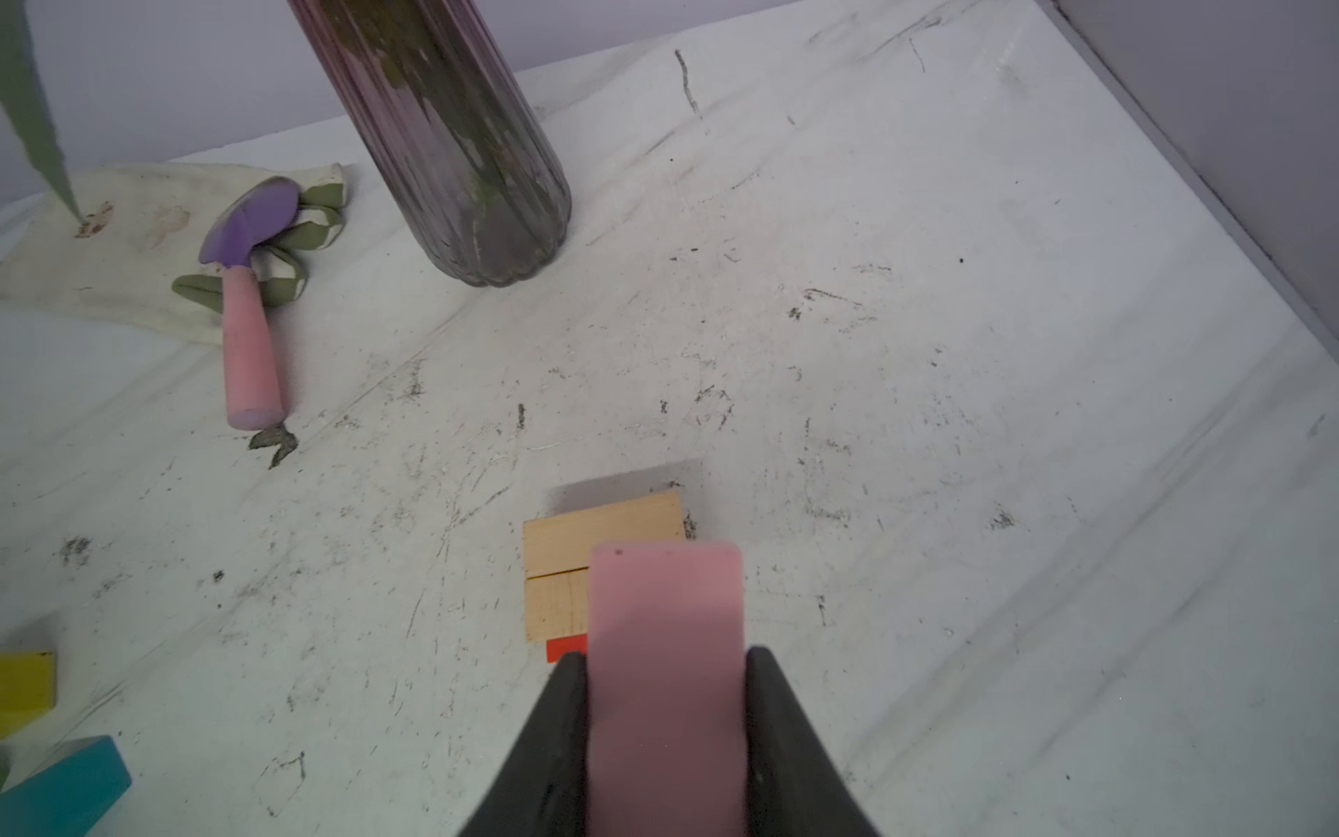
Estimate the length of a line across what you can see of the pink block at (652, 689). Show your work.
Actual size ≈ 2.8 cm
Edges: (589, 689), (743, 689)
Size in the image = 743 - 589 = 154 px
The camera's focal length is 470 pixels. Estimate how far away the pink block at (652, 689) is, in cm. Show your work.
Depth = focal length · actual size / size in the image = 470 · 2.8 / 154 = 8.5 cm
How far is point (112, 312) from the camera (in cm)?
33.3
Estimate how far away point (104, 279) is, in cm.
34.3
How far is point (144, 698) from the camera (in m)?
0.24
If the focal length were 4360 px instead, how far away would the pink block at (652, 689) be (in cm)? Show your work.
Depth = focal length · actual size / size in the image = 4360 · 2.8 / 154 = 79.3 cm
